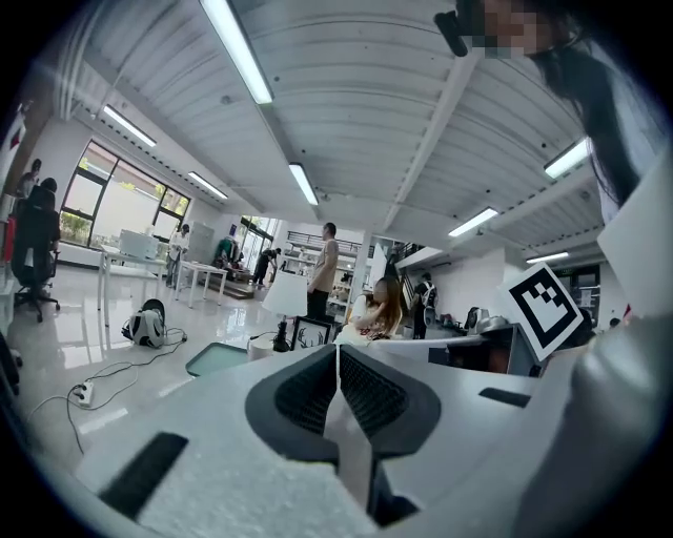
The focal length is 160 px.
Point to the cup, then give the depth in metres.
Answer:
(257, 348), 0.474 metres

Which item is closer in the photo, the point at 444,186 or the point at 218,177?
the point at 444,186

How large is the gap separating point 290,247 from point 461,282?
18.398 ft

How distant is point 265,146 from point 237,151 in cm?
64.9

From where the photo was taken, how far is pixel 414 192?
255.3cm

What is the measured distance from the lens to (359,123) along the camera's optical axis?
150.0 centimetres

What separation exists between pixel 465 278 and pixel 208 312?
22.562ft

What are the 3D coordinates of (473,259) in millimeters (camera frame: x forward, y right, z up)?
(4098, 4379, 247)

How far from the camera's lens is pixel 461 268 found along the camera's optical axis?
4.639 m

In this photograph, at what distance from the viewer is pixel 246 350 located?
0.567 metres

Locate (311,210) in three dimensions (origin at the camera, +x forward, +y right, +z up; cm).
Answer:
(419.7, -66.2, 155.1)

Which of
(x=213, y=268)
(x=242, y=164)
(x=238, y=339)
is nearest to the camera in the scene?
(x=238, y=339)

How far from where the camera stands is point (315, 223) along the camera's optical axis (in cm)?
457.6

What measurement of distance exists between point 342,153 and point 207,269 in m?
3.144

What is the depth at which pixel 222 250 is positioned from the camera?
4.816 meters

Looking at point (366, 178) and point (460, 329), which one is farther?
point (460, 329)

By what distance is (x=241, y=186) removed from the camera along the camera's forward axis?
10.563 feet

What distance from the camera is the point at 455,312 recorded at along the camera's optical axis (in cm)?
447.2
